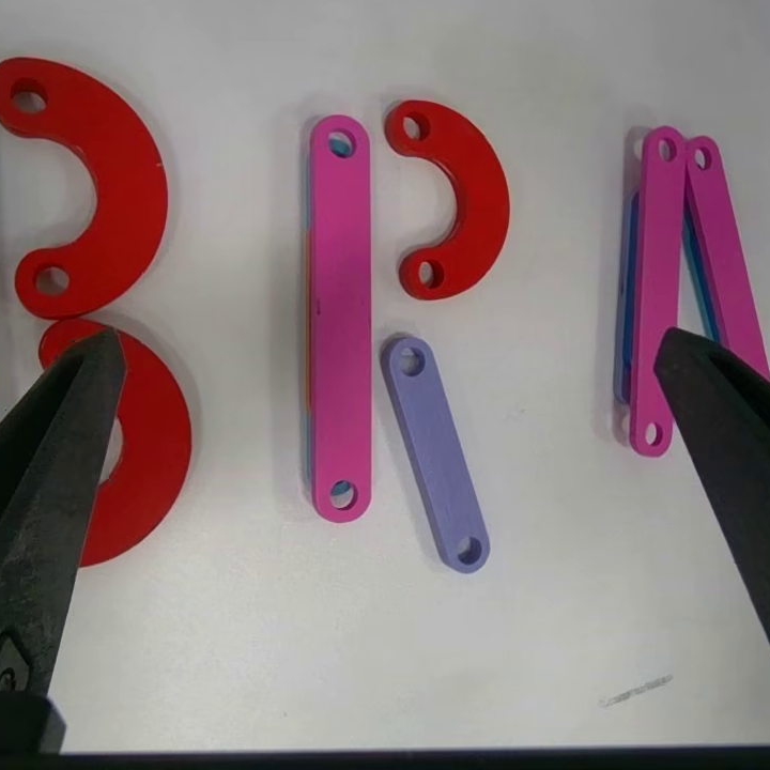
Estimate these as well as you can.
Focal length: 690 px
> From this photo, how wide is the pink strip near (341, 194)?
approximately 2.0 centimetres
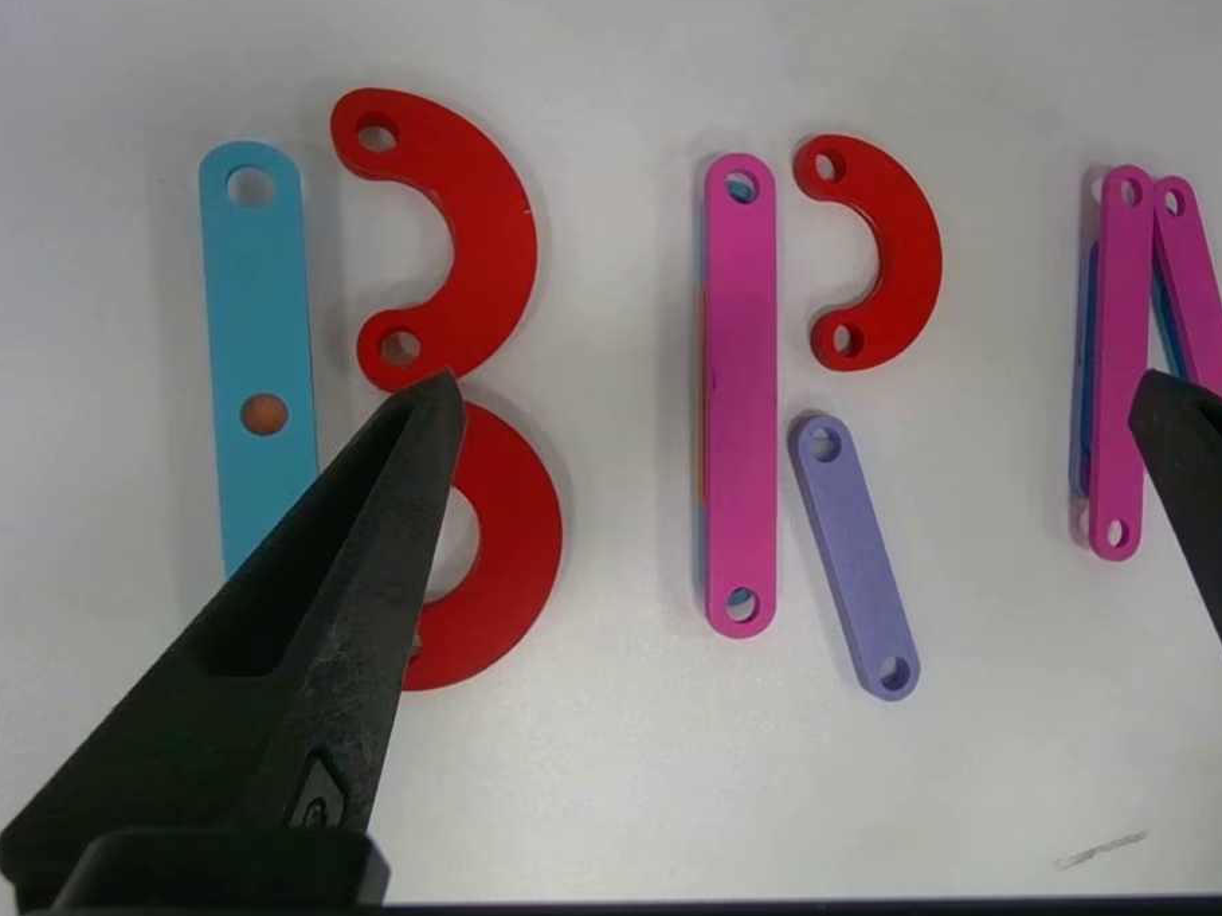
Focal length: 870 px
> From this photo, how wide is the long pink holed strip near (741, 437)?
approximately 2.0 centimetres
